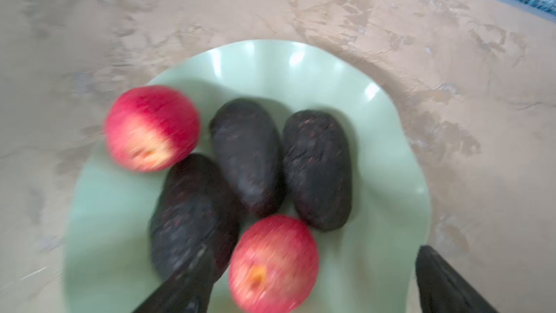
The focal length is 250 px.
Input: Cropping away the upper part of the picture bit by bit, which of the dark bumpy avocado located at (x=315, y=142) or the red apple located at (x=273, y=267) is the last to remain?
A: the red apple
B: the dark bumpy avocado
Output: A
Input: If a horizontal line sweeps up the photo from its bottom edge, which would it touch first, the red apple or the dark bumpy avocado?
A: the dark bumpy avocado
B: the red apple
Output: B
